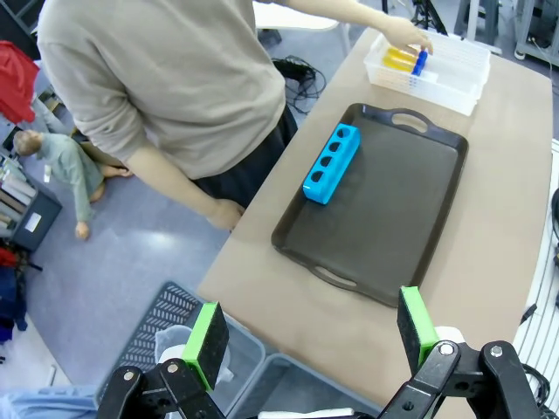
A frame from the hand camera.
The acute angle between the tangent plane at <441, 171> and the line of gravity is 89°.
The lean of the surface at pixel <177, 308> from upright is 2°.
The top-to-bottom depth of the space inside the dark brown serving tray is 2.4 cm.
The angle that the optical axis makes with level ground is 60°.
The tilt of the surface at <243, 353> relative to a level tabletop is 1°.
